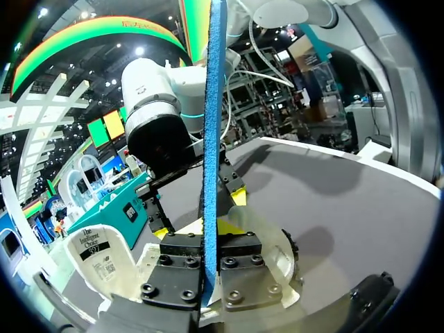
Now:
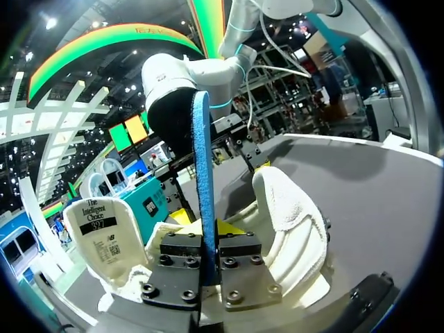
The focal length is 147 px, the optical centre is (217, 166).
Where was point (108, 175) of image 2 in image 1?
[86, 172]
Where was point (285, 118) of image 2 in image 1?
[263, 119]
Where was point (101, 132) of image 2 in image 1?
[80, 127]
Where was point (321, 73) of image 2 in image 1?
[303, 75]
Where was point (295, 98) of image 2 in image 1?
[275, 99]
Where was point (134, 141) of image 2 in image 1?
[111, 137]
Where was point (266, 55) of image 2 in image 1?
[249, 56]
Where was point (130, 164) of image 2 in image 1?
[108, 160]
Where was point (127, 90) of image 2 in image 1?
[107, 84]
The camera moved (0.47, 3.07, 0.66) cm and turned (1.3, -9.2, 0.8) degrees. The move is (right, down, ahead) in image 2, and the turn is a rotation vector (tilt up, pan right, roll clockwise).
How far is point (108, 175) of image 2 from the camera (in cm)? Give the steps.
Same point in image 1: (86, 172)
Lens distortion: too large to triangulate
Estimated depth ~ 514.2 cm
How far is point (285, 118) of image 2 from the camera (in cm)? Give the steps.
Same point in image 1: (263, 119)
Lens distortion: too large to triangulate
Estimated depth ~ 208.0 cm
